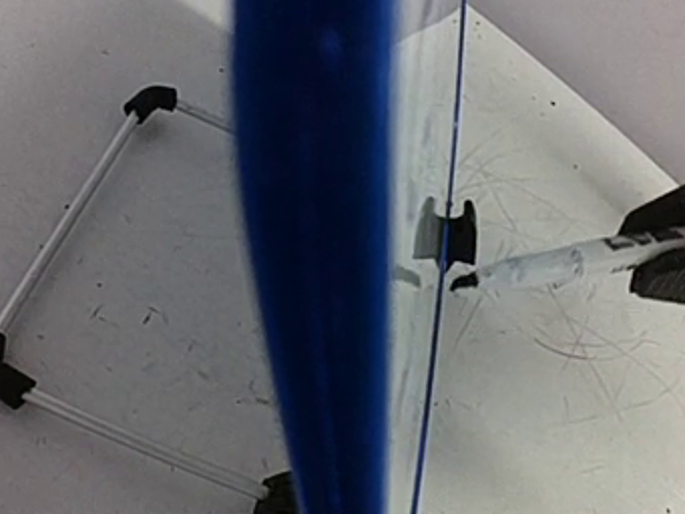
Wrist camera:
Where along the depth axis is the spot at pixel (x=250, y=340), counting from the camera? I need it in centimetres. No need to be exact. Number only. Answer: 25
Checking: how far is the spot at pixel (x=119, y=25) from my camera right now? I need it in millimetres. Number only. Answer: 320
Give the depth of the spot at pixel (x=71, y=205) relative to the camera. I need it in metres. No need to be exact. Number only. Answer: 0.24
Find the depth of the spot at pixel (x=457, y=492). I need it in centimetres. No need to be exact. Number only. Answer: 25
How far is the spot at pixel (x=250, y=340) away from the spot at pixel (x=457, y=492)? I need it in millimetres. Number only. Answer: 99
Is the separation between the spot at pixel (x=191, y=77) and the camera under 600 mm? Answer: yep
